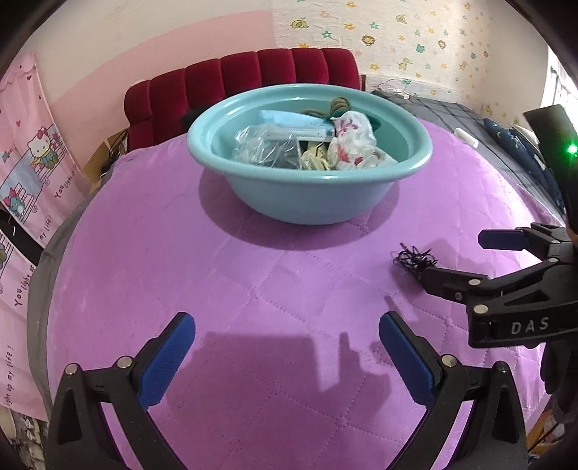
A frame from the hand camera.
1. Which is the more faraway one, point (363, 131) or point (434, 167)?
point (434, 167)
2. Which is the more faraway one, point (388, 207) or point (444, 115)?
point (444, 115)
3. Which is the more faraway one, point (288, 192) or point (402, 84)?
point (402, 84)
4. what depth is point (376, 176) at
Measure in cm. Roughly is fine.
13 centimeters
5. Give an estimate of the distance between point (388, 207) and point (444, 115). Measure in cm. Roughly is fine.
142 centimeters
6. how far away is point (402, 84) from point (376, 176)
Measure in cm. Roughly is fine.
157 centimeters
